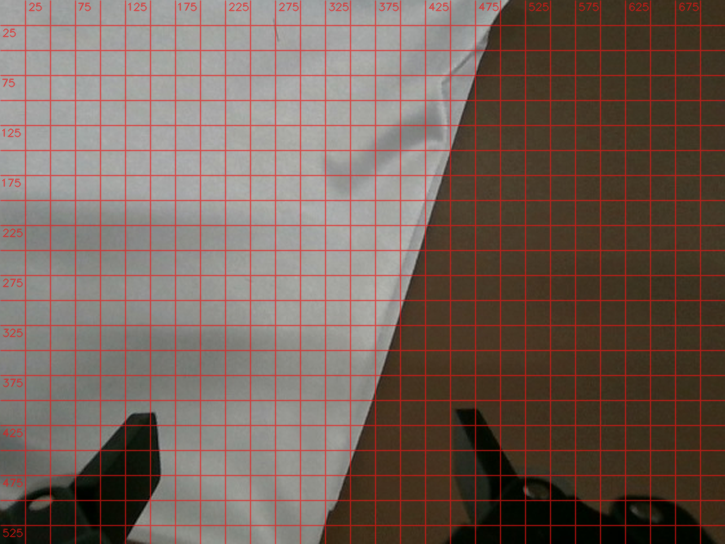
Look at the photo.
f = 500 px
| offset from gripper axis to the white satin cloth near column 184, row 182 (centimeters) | left by 7, up by 8 |
